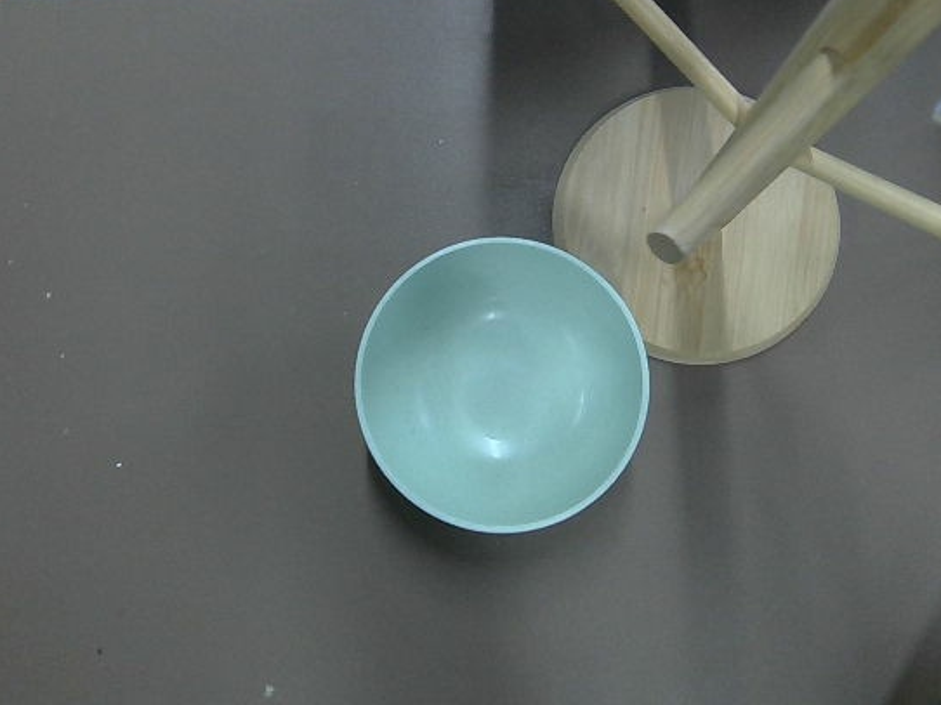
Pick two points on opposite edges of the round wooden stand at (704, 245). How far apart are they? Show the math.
Physical size ~ 14.8 cm
Edges: (573, 151), (805, 317)
Size in the image = sqrt((805 - 573)**2 + (317 - 151)**2) = 285 px
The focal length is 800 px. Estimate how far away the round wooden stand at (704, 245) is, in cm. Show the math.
Distance from the camera = focal length * physical size / size in the image = 800 * 14.8 / 285 = 41.5 cm
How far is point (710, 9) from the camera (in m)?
0.455
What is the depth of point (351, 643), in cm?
40.1
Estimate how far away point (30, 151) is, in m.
0.454
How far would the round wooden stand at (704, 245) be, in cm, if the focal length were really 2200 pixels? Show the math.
Distance from the camera = focal length * physical size / size in the image = 2200 * 14.8 / 285 = 114.2 cm
